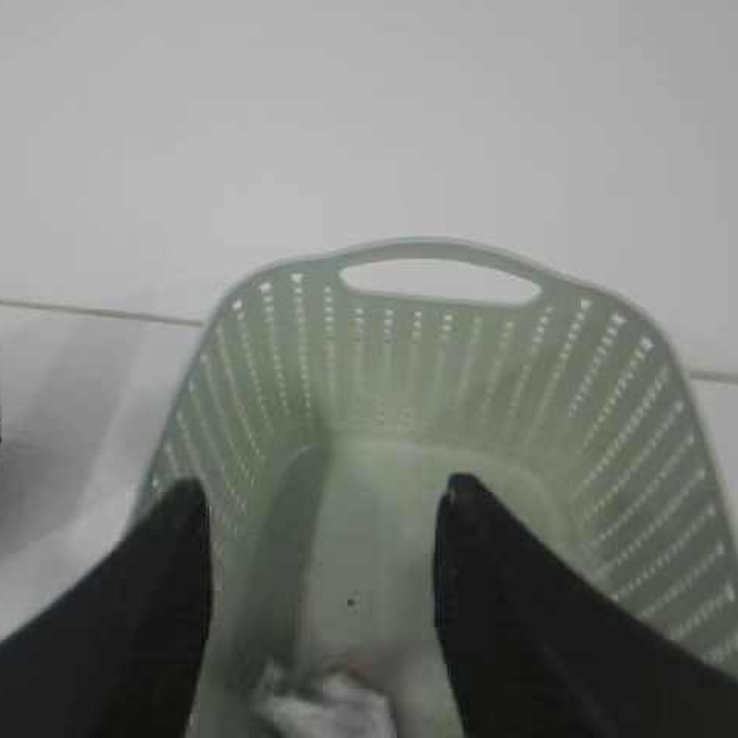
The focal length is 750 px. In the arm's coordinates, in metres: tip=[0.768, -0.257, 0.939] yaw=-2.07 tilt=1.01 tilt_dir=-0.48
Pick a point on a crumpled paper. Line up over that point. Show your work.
Crumpled paper: at (323, 711)
Where the gripper would land: (324, 676)
Error right in the picture ≈ -0.001 m
Error up in the picture ≈ -0.011 m
Picture right, in the arm's axes = (cos(yaw), sin(yaw)) = (cos(-2.07), sin(-2.07)) = (-0.479, -0.878)
Picture up, in the arm's axes = (-sin(yaw), cos(yaw)) = (0.878, -0.479)
Move = error right · picture right + error up · picture up = -0.001 · (-0.479, -0.878) + (-0.011) · (0.878, -0.479) = (-0.009, 0.006) m
New position = tip + move = (0.768, -0.257) + (-0.009, 0.006) = (0.759, -0.251) m
Length of the move = √((-0.009)² + 0.006²) = 0.011 m
Already lined up (within 0.02 m)? 0.011 < 0.02, so yes
